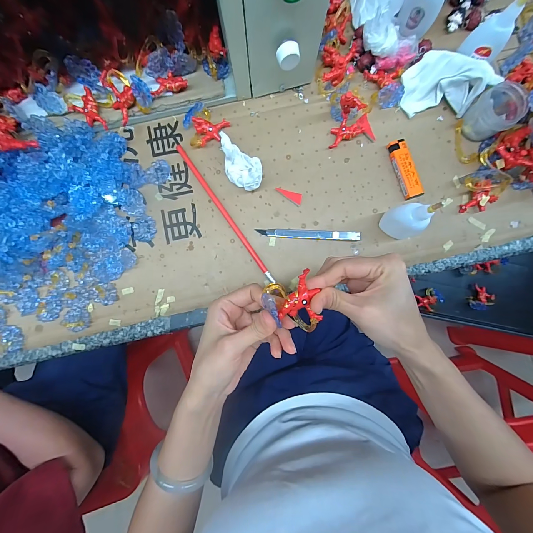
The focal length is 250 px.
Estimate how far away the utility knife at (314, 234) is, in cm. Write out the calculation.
Edges: (256, 231), (360, 236)
Real size across the line of sight ≈ 14.1 cm
Size in pixels = √((360 - 256)² + (236 - 231)²) = 104 px
Depth = focal length · real size / size in pixels = 250 · 14.1 / 104 = 33.9 cm
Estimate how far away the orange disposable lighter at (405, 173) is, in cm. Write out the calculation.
Edges: (394, 140), (415, 197)
Real size across the line of sight ≈ 8.2 cm
Size in pixels = √((415 - 394)² + (197 - 140)²) = 61 px
Depth = focal length · real size / size in pixels = 250 · 8.2 / 61 = 33.6 cm
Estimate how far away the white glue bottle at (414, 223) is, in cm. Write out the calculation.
Edges: (378, 226), (441, 203)
Real size across the line of sight ≈ 8.0 cm
Size in pixels = √((441 - 378)² + (226 - 203)²) = 67 px
Depth = focal length · real size / size in pixels = 250 · 8.0 / 67 = 29.9 cm
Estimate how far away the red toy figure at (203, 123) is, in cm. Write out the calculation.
Edges: (184, 116), (220, 140)
Real size across the line of sight ≈ 5.8 cm
Size in pixels = √((220 - 184)² + (140 - 116)²) = 43 px
Depth = focal length · real size / size in pixels = 250 · 5.8 / 43 = 33.7 cm
